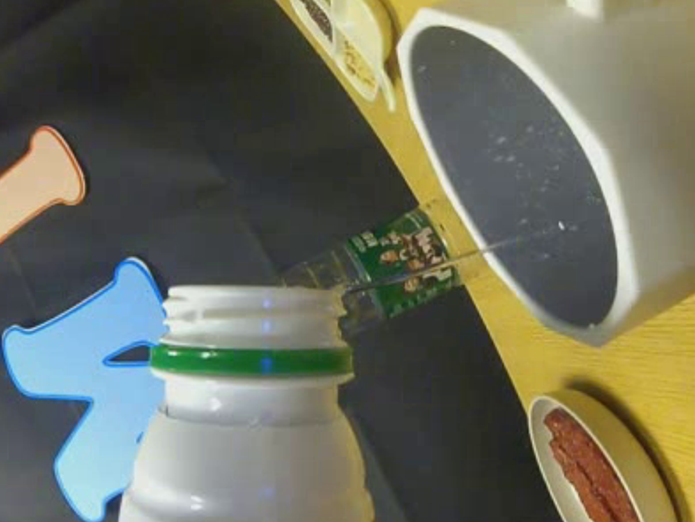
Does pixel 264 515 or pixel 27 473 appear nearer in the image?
pixel 264 515

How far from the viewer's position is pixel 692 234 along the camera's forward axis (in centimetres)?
7.4

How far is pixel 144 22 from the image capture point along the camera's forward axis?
91.5cm

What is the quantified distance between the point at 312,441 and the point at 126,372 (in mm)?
763

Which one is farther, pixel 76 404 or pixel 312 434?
pixel 76 404

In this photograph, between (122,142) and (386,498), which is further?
(122,142)

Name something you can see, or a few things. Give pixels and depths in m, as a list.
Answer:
- small sealed packet (335, 15): 0.440 m
- white cup (658, 138): 0.070 m
- small white dish (605, 496): 0.333 m

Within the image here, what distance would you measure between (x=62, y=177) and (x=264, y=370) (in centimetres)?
90.9

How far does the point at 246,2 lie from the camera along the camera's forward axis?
906 mm

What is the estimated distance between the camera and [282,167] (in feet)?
2.739

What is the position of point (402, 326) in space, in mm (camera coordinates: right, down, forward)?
(72, 94, 744)

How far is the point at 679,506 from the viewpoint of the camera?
0.268 m

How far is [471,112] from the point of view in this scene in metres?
0.119

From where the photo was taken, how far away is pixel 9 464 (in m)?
0.755

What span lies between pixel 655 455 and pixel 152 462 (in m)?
0.303

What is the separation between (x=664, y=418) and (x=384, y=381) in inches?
18.81

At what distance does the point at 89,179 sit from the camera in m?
0.861

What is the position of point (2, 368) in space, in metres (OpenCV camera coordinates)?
(-0.551, 0.184, 0.798)
